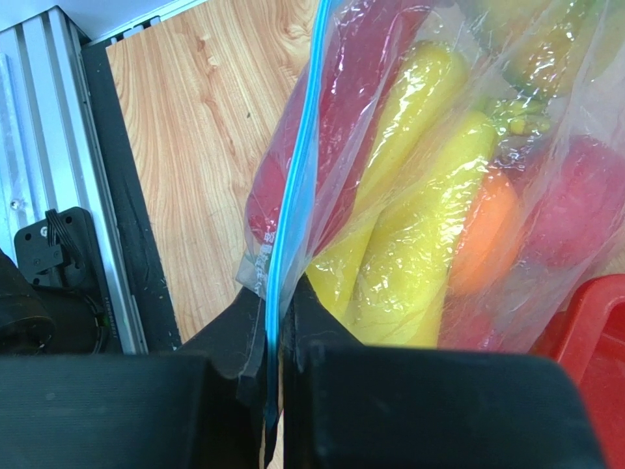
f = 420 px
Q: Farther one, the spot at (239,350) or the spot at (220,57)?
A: The spot at (220,57)
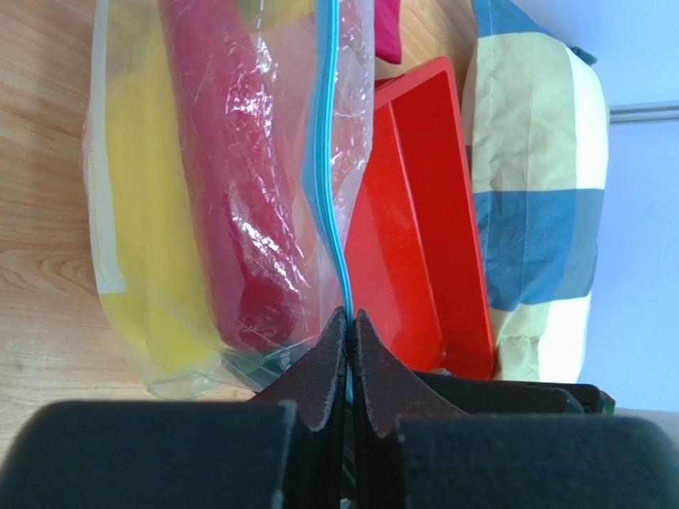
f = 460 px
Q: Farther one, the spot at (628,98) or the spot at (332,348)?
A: The spot at (628,98)
